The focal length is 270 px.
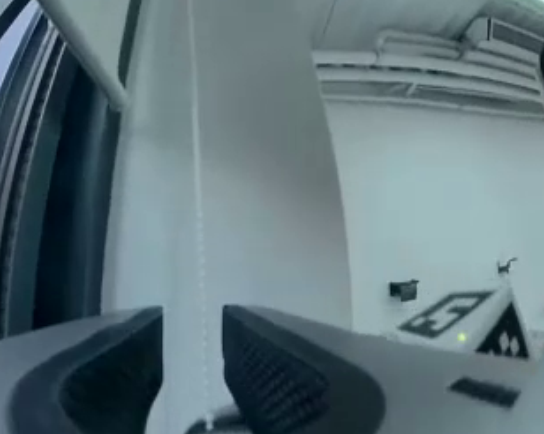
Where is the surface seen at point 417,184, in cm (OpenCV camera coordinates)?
(117.4, -23.2, 213.1)

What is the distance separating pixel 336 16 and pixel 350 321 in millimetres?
2101

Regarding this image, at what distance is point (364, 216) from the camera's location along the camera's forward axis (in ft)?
6.610

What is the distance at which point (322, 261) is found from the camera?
0.816ft

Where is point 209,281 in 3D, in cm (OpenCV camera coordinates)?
(-5.3, 5.8, 23.2)

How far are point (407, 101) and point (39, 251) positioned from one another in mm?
2767

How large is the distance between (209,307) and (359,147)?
212.9 centimetres

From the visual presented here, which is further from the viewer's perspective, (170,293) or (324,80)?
(324,80)

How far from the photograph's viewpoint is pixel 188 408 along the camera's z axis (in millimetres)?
209

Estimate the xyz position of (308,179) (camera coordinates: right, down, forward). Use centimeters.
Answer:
(3.5, -3.6, 26.2)

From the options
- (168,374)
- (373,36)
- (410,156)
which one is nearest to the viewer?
(168,374)

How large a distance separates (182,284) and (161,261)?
2.9 centimetres

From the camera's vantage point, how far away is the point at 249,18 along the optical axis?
29.8 centimetres

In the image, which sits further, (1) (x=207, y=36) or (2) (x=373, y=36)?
(2) (x=373, y=36)

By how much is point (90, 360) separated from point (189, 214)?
0.615 ft

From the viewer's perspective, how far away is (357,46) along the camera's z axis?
193.8 centimetres

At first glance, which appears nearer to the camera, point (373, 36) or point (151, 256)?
point (151, 256)

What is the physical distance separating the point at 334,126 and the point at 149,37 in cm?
203.0

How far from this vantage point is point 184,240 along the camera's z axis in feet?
0.772

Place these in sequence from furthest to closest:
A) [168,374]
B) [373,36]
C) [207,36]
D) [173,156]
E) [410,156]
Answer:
[410,156] > [373,36] > [207,36] > [173,156] > [168,374]

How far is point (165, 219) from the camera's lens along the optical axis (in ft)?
0.775

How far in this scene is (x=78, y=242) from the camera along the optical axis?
18.6 centimetres

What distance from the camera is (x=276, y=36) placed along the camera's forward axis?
0.295 meters
